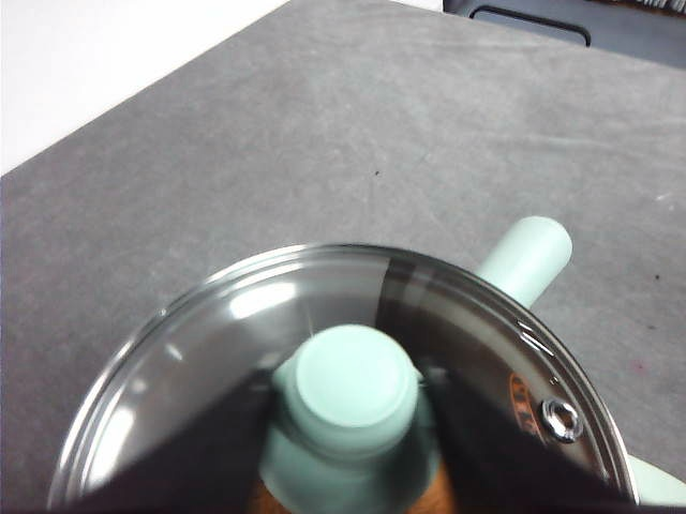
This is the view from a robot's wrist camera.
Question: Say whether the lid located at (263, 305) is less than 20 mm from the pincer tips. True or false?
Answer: False

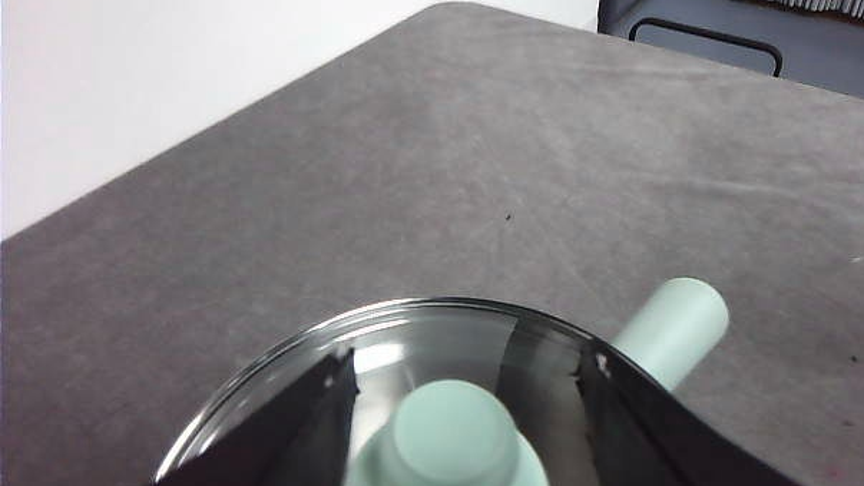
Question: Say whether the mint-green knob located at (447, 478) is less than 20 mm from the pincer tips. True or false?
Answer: False

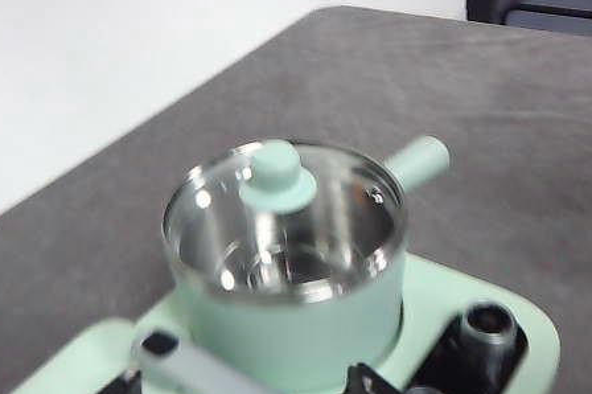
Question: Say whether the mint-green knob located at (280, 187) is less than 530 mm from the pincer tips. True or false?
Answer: True

